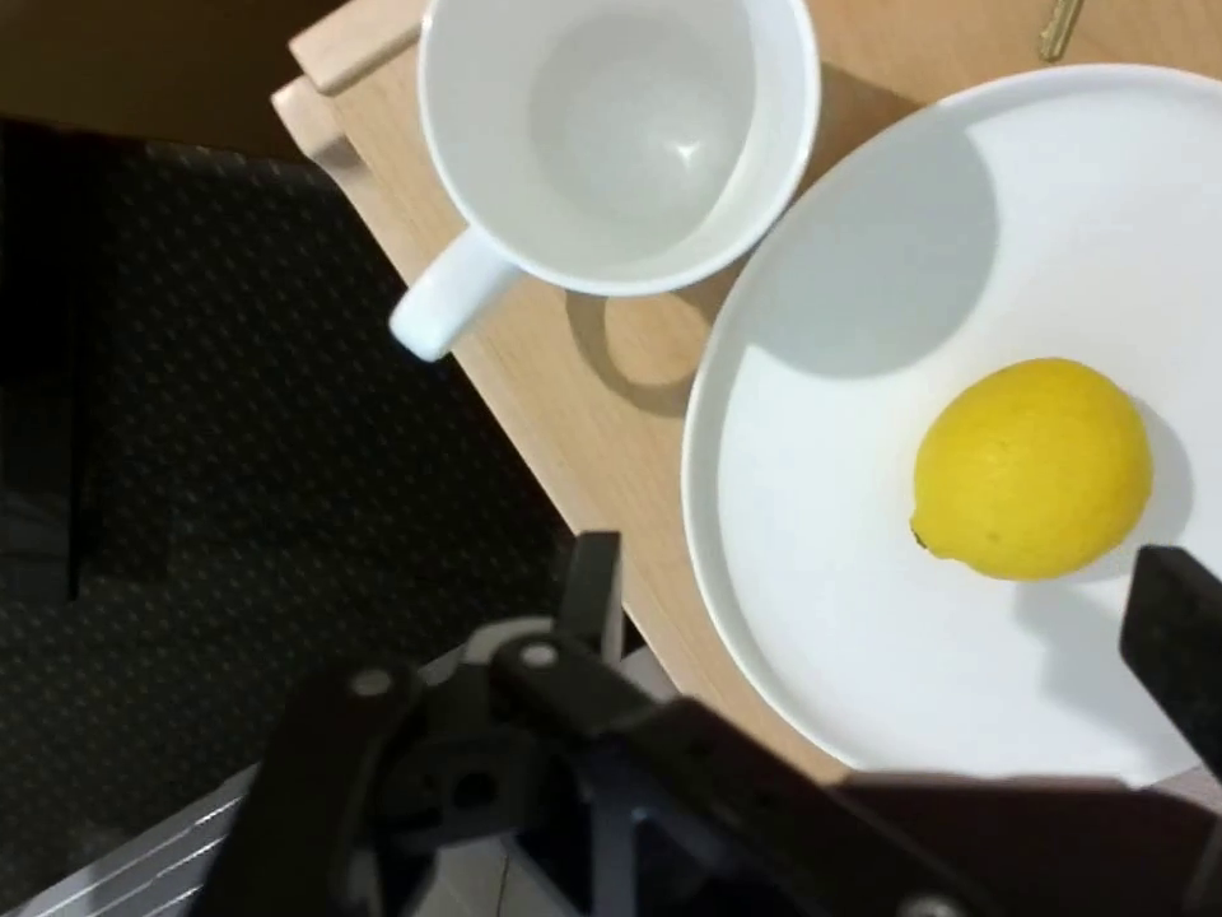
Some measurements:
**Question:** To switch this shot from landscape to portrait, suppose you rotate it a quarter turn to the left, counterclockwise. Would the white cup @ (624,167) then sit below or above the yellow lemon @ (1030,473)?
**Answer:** Below.

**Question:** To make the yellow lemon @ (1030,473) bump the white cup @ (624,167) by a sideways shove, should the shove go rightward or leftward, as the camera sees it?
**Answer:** Leftward.

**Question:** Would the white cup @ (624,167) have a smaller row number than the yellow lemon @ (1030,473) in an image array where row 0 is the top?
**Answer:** Yes.

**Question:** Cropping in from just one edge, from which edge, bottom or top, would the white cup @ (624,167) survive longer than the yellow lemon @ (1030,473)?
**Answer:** Bottom.

